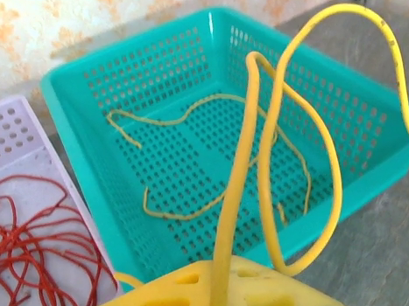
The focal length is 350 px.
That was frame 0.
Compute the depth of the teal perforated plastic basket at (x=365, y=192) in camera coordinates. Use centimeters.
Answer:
22.4 centimetres.
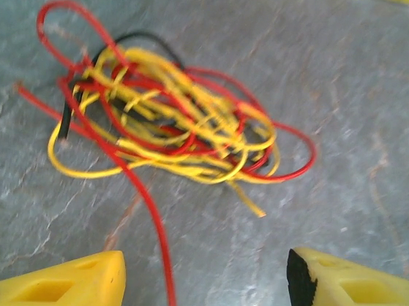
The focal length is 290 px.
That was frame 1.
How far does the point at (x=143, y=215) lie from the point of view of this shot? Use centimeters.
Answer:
16.3 centimetres.
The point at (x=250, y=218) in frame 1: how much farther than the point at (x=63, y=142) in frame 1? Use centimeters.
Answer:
2.7 centimetres.
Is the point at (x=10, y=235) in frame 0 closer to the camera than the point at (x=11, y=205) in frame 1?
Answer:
No.
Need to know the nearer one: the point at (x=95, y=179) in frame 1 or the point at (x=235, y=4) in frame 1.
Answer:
The point at (x=95, y=179) in frame 1.
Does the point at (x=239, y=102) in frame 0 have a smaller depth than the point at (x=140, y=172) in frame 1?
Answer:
No.
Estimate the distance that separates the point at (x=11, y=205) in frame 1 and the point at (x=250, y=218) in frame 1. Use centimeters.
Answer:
13.5 centimetres.
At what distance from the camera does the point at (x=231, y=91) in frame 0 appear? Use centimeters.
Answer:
49.7 centimetres.
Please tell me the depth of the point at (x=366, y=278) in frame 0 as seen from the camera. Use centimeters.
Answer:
28.6 centimetres.
